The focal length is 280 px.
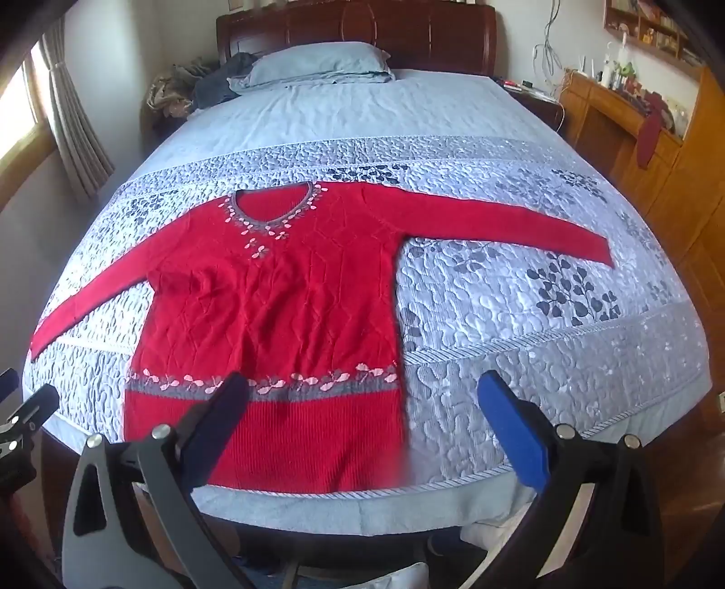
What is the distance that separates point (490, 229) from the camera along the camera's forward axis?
44.7 cm

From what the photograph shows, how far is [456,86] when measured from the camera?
1034mm

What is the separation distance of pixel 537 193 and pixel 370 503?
65.7 centimetres

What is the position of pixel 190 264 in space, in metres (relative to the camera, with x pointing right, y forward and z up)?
(-0.306, 0.425, 0.060)

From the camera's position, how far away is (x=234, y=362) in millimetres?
312

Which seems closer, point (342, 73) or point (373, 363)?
point (373, 363)

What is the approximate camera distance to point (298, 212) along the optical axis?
1.678 ft

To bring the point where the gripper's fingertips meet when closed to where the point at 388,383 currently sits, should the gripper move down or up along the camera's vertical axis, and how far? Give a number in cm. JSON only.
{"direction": "down", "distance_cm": 6.1}

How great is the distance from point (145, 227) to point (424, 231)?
25.04 inches

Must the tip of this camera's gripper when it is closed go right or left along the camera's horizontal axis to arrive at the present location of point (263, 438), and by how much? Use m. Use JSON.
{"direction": "left", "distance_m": 0.114}

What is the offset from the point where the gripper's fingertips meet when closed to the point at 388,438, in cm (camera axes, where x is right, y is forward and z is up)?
(2.6, 14.2, -11.5)

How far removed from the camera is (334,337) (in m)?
0.343

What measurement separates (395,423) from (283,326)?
186mm

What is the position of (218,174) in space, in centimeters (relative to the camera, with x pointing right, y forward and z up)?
(-39.1, 62.6, 33.3)

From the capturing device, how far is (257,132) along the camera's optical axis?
0.784m

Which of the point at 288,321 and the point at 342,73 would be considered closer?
the point at 288,321

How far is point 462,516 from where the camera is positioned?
22.3 centimetres

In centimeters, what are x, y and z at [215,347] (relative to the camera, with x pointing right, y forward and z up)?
(-19.8, 33.1, -6.7)

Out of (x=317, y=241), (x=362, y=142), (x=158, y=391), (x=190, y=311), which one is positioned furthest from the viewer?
(x=362, y=142)

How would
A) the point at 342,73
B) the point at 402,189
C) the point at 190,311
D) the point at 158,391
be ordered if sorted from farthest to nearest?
1. the point at 342,73
2. the point at 402,189
3. the point at 190,311
4. the point at 158,391

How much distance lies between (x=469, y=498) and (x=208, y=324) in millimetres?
404

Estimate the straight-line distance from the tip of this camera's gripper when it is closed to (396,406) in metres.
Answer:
0.184

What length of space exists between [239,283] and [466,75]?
5.811 feet

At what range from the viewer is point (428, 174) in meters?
0.577

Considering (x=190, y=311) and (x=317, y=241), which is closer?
(x=190, y=311)

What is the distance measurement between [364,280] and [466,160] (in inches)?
18.07

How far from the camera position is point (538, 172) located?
0.566 meters
